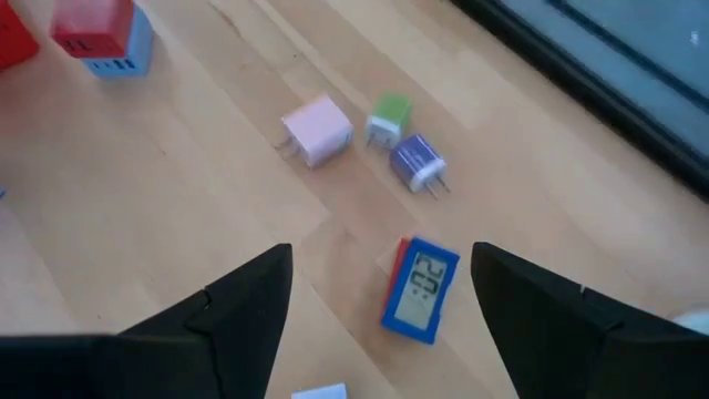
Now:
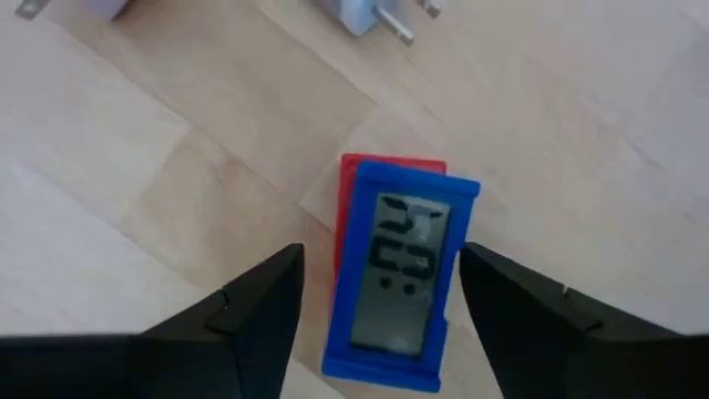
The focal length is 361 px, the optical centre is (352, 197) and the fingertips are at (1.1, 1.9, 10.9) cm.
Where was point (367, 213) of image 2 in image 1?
[411, 259]
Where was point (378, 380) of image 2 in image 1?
[405, 335]
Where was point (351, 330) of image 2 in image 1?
[396, 311]
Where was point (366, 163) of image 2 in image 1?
[414, 239]
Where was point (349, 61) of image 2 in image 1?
[409, 203]
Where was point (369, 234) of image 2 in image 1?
[411, 268]
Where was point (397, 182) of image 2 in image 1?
[426, 248]
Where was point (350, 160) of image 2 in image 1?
[404, 242]
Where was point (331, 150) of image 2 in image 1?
[394, 239]
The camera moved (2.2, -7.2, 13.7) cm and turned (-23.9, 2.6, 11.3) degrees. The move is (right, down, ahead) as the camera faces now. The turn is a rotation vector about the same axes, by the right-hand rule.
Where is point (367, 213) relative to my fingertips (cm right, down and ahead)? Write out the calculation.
Match in image 1: (411, 259)
Lens distortion: small
Without the rotation = (411, 259) rotated by (23.9, -2.6, -11.3) degrees = (391, 95)
Shift in y = 95 - 213 = -118 px
Pixels from centre = 95 - 197 = -102 px
Depth = (focal length * move down - pixels from centre * move ahead) / shift = (361 * (-7.2) - (-102) * 13.7) / (-118) = (-2599.2 - (-1397.4)) / (-118) = -1201.8 / (-118) = 10.2 cm
Right of the camera = (x - centre x) * depth / focal length = (367 - 352) * 10.2 / 361 = 0.4 cm
Down from the camera = (y - centre y) * depth / focal length = (213 - 197) * 10.2 / 361 = 0.5 cm
From the fingertips = (right, down, depth) - fingertips = (0.4, 0.5, 10.2) - (1.1, 1.9, 10.9) = (-0.7, -1.4, -0.7) cm
If I closed now, would that point be between the fingertips? maybe
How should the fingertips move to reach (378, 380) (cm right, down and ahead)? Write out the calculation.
Match in image 1: (405, 335)
Lens distortion: small
Without the rotation = (405, 335) rotated by (23.9, -2.6, -11.3) degrees = (395, 168)
Shift in y = 168 - 380 = -212 px
Pixels from centre = 168 - 197 = -29 px
Depth = (focal length * move down - pixels from centre * move ahead) / shift = (361 * (-7.2) - (-29) * 13.7) / (-212) = (-2599.2 - (-397.3)) / (-212) = -2201.9 / (-212) = 10.4 cm
Right of the camera = (x - centre x) * depth / focal length = (378 - 352) * 10.4 / 361 = 0.7 cm
Down from the camera = (y - centre y) * depth / focal length = (380 - 197) * 10.4 / 361 = 5.3 cm
From the fingertips = (right, down, depth) - fingertips = (0.7, 5.3, 10.4) - (1.1, 1.9, 10.9) = (-0.4, 3.4, -0.5) cm
If I closed now, would that point be between the fingertips? no
